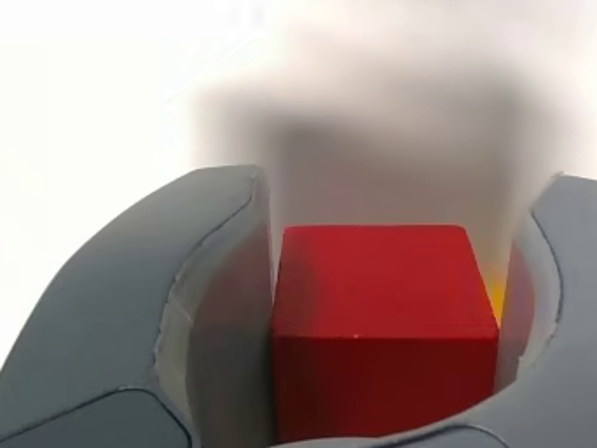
The point at <381, 372> closer than the point at <30, 51>? (Y/N)
Y
depth of the point at <349, 220>
A rough figure will do.
approximately 8 inches
how about the point at <439, 27>, is it farther than 10 inches from the camera
(Y/N)
N
How far apart are the point at <65, 16> and the point at <423, 218> in real space, point to point? A rough figure will do.
approximately 4 inches
the point at <266, 4> vs the point at <423, 218>, which is further away
the point at <423, 218>
What's the straight distance from the point at <381, 372> over to the point at <439, 27>? A rough figure will do.
approximately 4 inches
Taking depth into account, what's the distance between the point at <30, 51> and the point at <349, 220>? A rough figure will do.
approximately 4 inches
Give the depth of the point at <65, 16> relative to the camera. A rough figure will do.
approximately 7 inches
